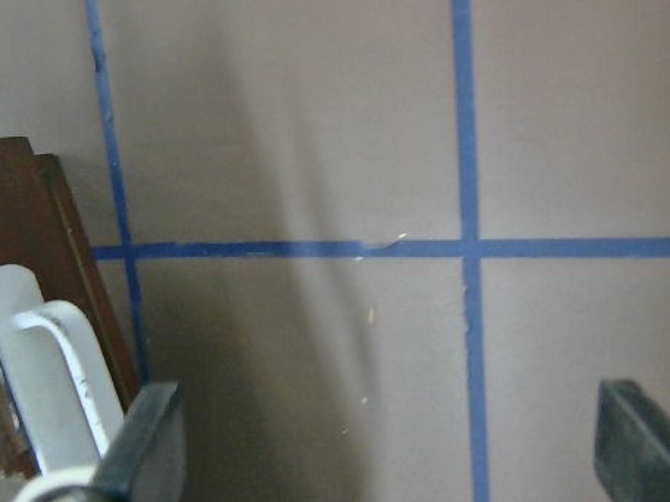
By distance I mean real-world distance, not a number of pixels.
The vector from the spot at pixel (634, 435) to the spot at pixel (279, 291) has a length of 30.4 cm.
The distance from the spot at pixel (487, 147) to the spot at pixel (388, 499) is 22.2 cm.
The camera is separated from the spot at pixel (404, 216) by 37.0 cm.
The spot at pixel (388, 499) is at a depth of 42.1 cm.
